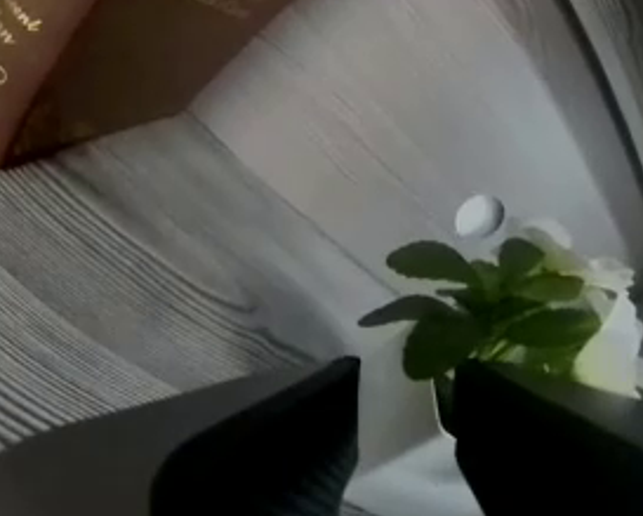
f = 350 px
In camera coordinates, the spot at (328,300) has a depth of 24.9 cm.
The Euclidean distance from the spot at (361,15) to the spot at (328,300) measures 19.9 cm.
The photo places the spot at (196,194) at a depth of 20.8 cm.
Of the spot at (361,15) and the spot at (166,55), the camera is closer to the spot at (166,55).
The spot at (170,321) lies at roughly 14.6 cm from the camera.
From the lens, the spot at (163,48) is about 13.8 cm away.
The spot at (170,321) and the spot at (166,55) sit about 11.7 cm from each other.
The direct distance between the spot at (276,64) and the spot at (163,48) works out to 10.7 cm.
